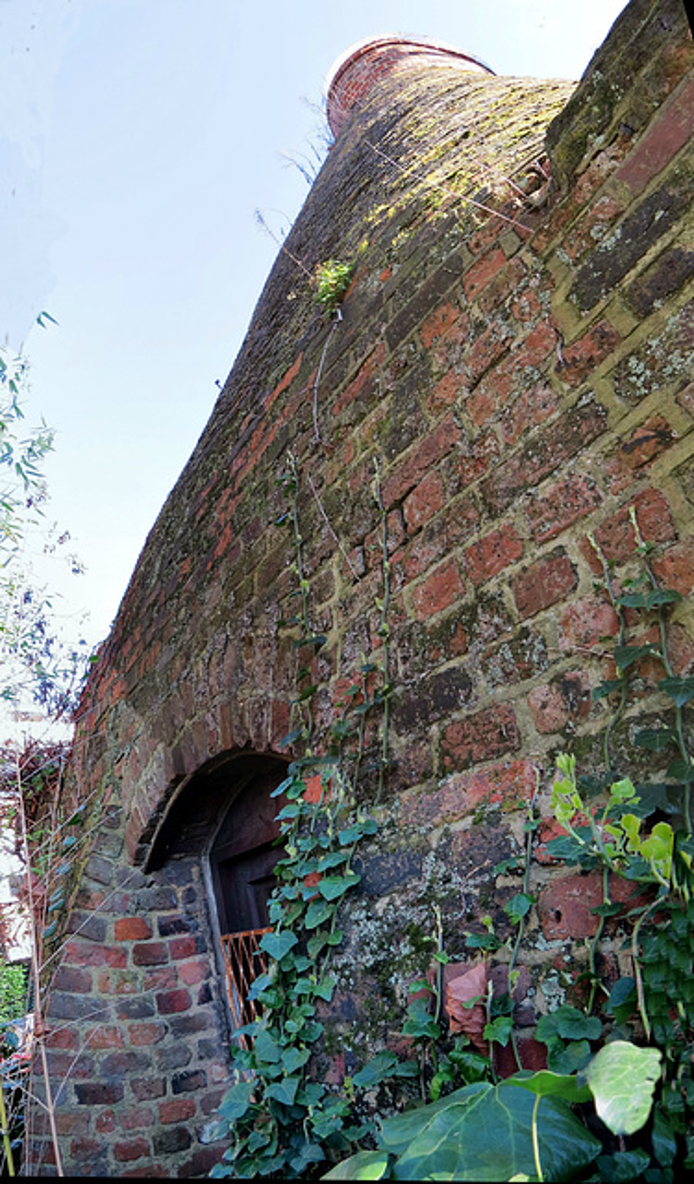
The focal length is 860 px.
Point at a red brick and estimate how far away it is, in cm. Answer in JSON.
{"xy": [469, 794], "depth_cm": 138.0}
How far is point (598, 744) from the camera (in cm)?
120.0
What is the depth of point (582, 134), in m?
1.360
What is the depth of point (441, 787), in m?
1.441
